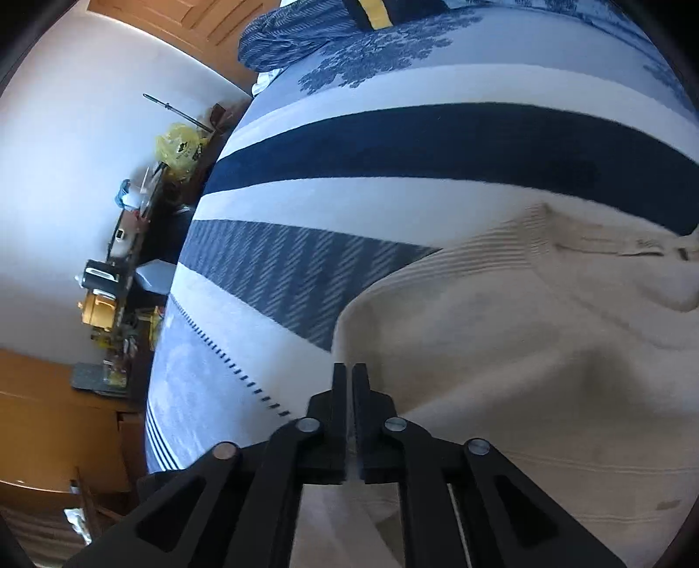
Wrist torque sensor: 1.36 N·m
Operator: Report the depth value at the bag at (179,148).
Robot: 93.7 centimetres.
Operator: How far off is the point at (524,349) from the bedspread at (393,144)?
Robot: 20.9 centimetres.
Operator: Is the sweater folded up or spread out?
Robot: The sweater is spread out.
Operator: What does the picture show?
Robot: A black gripper is held over a beige sweater lying on a bed with blue and white striped bedding, with a cluttered surface against the wall to the left.
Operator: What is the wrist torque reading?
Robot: 1.36 N·m
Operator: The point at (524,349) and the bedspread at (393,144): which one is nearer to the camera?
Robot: The point at (524,349).
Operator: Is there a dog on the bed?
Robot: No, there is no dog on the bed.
